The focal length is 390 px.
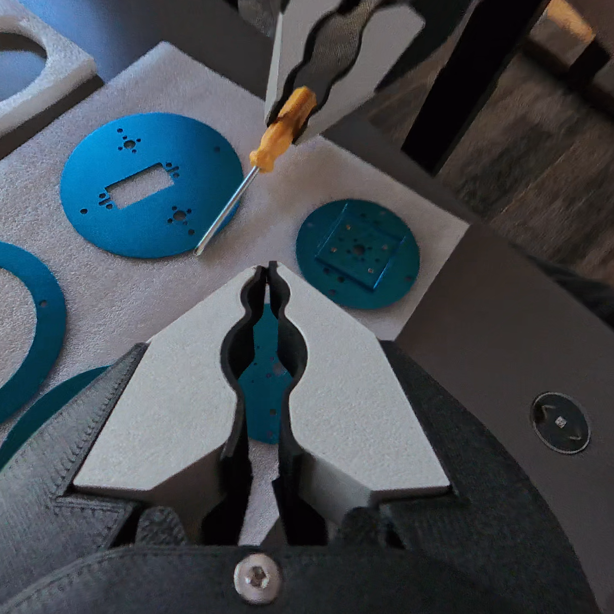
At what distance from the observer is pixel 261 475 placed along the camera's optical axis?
20.2 cm

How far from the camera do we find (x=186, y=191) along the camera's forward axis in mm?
257

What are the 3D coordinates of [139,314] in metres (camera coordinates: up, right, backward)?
(-0.004, -0.100, -0.223)

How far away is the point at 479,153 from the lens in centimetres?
129.5

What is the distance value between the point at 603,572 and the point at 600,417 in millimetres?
79

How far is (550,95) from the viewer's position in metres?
1.44

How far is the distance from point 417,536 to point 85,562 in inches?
1.83

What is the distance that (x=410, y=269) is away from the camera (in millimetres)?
259

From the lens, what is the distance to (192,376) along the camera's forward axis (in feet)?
0.28

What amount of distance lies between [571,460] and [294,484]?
22.4 cm

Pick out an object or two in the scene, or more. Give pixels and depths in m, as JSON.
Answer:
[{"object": "screwdriver", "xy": [275, 139], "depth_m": 0.255}, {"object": "round black inset", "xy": [559, 422], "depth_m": 0.243}, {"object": "dark table", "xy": [512, 342], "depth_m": 0.257}, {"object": "slotted disc", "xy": [151, 185], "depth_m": 0.257}]

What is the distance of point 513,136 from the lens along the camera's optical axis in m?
1.34

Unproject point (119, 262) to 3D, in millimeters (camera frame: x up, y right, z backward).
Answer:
(27, -117, -233)

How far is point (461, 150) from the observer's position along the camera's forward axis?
1289 millimetres
